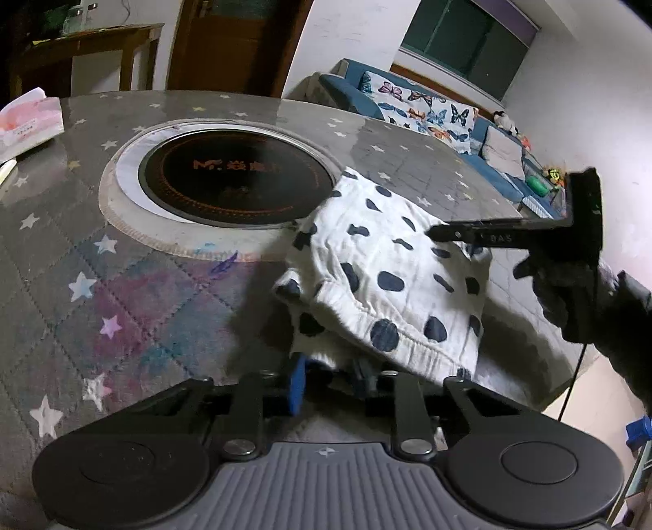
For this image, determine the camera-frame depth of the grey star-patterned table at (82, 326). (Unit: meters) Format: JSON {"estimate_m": 0.143}
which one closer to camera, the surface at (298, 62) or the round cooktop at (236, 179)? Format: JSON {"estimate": "round cooktop at (236, 179)"}
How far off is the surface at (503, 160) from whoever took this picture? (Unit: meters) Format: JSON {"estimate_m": 2.450}
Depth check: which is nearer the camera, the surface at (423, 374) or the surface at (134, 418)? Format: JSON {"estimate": "surface at (134, 418)"}
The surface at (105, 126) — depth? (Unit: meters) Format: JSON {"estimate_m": 0.306}
